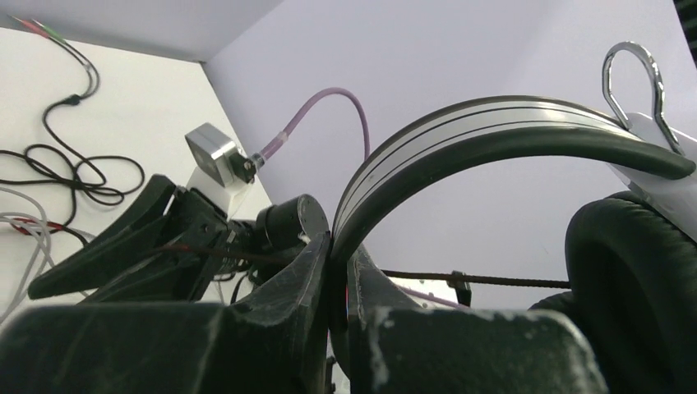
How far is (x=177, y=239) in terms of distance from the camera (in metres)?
0.28

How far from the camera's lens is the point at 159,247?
0.920ft

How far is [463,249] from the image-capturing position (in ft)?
2.71

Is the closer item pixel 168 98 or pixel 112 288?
pixel 112 288

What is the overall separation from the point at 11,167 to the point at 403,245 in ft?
2.35

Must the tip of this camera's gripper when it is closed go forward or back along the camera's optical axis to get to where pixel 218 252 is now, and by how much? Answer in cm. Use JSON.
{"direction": "forward", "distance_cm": 14.0}

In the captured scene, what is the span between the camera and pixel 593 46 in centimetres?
67.4

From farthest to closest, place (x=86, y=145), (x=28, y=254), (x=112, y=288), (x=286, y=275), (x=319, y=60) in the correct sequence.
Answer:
(x=319, y=60) > (x=86, y=145) > (x=28, y=254) > (x=112, y=288) > (x=286, y=275)

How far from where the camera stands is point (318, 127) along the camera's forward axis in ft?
2.89

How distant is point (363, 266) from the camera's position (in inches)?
4.17

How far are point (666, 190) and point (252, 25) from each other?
948 mm

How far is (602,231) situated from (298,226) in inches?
9.65

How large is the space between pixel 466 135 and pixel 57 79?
27.55 inches

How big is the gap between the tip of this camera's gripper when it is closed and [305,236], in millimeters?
194

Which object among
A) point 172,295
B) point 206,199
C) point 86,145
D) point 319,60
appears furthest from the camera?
point 319,60

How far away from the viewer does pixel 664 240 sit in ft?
0.41

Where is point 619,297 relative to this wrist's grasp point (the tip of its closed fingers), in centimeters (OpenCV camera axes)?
(12.4, 2.7, 0.9)

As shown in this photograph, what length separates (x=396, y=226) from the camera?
86.6 cm

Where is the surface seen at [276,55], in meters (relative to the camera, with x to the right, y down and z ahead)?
(-0.189, -0.359, 0.874)

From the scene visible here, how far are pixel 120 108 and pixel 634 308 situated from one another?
75.5cm

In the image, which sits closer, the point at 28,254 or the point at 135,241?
the point at 135,241

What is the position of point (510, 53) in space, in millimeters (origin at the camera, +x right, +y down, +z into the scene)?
(318, -300, 719)

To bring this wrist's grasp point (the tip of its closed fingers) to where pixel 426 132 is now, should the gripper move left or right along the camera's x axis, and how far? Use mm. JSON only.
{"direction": "right", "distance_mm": 27}

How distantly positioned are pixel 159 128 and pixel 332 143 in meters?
0.38

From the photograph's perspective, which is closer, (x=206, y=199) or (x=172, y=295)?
(x=172, y=295)

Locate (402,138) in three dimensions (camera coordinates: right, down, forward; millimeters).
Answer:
(15, -20, 113)

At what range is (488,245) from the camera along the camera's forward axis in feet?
2.64
